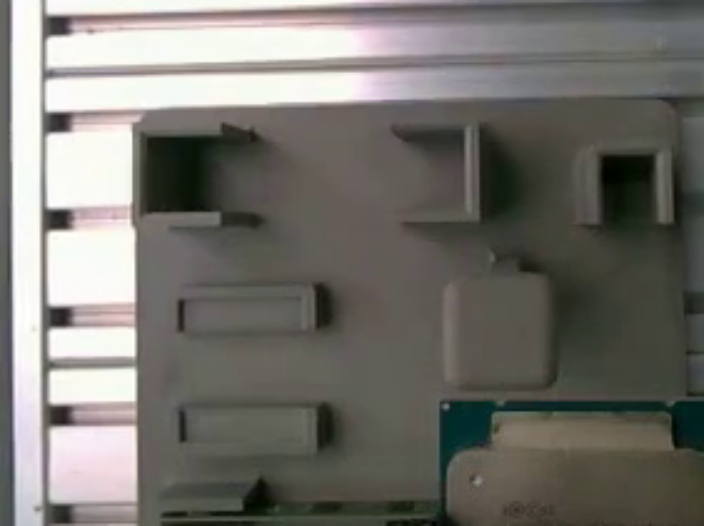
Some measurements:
Question: Is it the case that pixel [403, 464] is closer to the camera than pixel [690, 519]?
Answer: No

Question: Does pixel [403, 444] lie beyond 20 centimeters of the camera?
Answer: Yes

Question: For this image, determine the depth of pixel [632, 302]. Reply in plain English.
Answer: The range from the camera to pixel [632, 302] is 38 centimeters.

Question: Estimate the camera's range to pixel [78, 238]. Reply in plain English.
Answer: From the viewpoint of this photo, pixel [78, 238] is 43 centimeters away.

Question: How far is pixel [118, 245] located from pixel [403, 464]? Reply in plain English.
Answer: From pixel [118, 245] to pixel [403, 464] it is 15 centimeters.

